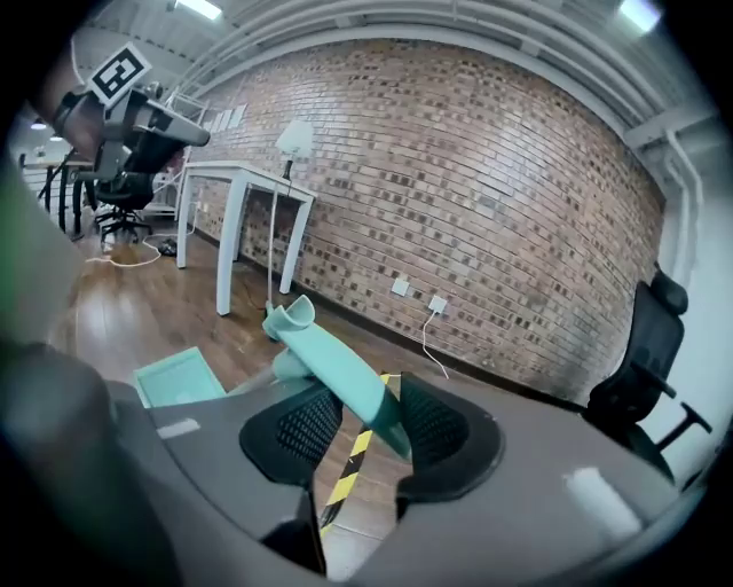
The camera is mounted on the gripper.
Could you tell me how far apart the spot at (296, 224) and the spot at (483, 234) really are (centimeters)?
117.3 cm
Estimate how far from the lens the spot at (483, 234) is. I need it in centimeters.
86.3 cm
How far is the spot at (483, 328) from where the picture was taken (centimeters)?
96.4 cm
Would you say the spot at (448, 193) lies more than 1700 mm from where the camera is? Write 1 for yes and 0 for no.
0
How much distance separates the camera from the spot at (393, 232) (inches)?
39.5 in
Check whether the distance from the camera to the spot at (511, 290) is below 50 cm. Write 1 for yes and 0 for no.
0
